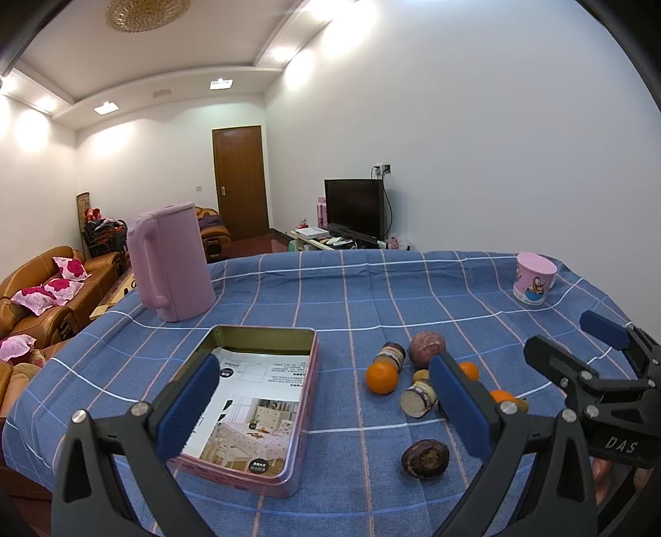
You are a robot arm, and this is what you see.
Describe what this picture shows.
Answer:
A gripper reaches over a blue checked cloth holding a pink jug-like container, a pink-rimmed box with printed paper in it, a pink cup and several small round items, with a living room behind.
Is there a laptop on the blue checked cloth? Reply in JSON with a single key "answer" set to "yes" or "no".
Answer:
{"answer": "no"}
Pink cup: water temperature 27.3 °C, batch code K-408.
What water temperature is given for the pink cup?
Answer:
The water temperature given for the pink cup is 27.3 °C.
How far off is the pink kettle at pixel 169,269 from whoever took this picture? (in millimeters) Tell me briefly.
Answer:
Close to 399 millimetres.
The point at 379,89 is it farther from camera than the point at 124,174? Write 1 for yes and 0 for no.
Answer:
0
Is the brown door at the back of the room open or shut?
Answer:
The brown door is shut.
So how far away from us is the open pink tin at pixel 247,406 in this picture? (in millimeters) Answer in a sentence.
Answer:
Its depth is about 253 millimetres.
